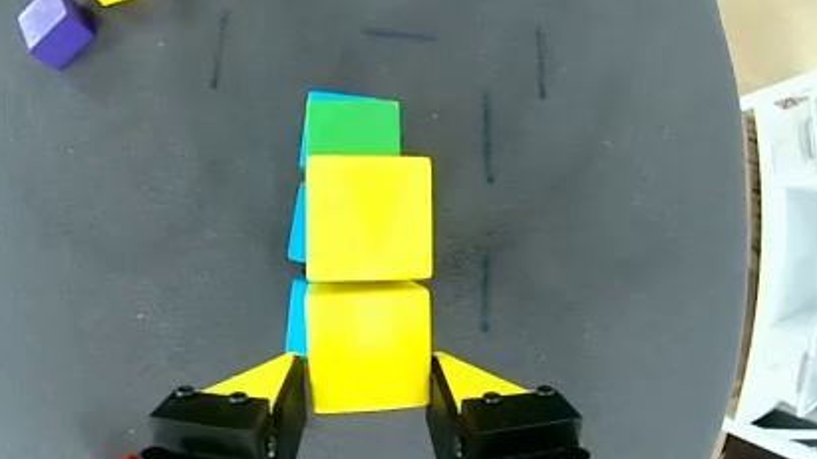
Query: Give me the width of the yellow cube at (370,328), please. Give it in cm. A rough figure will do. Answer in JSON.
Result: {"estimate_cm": 3}
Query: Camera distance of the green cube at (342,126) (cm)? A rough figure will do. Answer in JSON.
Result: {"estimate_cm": 13}
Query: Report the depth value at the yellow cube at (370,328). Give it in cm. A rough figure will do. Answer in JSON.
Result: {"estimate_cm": 9}
